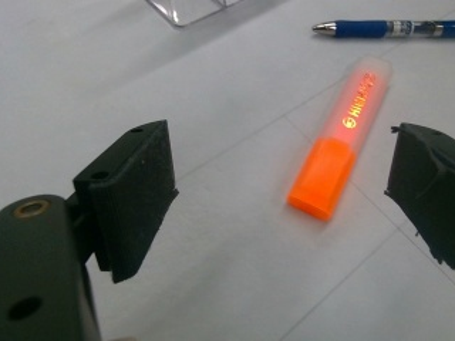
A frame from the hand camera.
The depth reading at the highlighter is 0.158 m.
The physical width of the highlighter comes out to 0.024 m.
